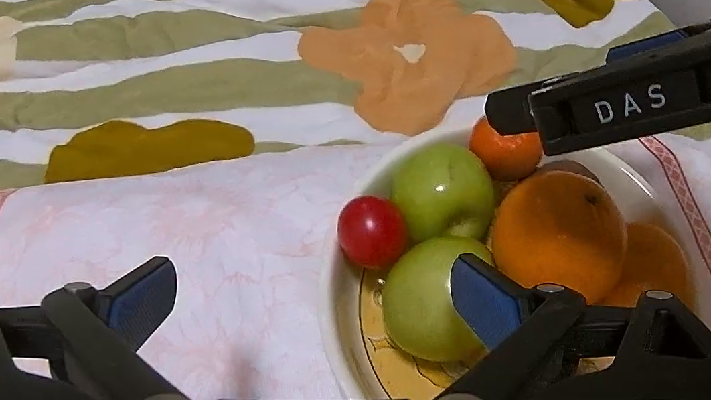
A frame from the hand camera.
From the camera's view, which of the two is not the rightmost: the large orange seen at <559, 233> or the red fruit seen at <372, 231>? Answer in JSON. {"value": "the red fruit"}
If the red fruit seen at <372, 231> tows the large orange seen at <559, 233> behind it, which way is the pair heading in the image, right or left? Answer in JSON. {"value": "left"}
